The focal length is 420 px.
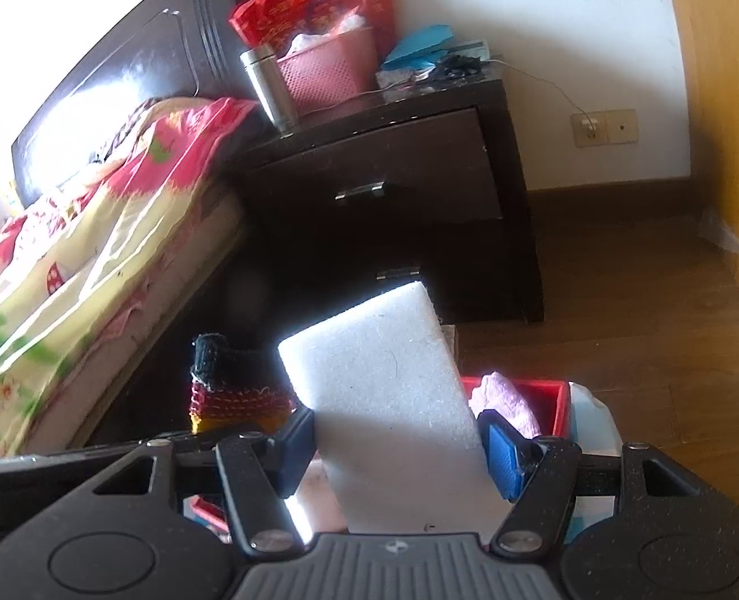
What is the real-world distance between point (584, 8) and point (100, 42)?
1407 millimetres

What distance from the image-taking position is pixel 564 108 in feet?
2.832

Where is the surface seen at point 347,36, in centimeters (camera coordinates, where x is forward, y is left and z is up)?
(73.1, 5.2, 53.2)

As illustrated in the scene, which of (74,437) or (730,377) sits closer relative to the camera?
(74,437)

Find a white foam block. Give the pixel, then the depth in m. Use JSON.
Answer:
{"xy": [387, 395], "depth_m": 0.128}

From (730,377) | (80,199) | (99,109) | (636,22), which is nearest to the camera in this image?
(730,377)

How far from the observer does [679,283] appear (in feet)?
2.370

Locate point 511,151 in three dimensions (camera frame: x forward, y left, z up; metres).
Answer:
(0.600, -0.216, 0.232)

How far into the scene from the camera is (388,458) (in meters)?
0.125

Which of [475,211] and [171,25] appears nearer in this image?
[475,211]

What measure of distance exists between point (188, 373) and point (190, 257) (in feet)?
0.672

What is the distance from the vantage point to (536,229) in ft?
3.432

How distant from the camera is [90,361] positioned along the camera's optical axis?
494 mm

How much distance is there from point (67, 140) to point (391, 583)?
1771 millimetres

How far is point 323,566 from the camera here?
50 millimetres

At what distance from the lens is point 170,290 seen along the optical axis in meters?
0.656

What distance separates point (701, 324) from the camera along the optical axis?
62.3 cm

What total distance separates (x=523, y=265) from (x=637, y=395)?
30.9 cm
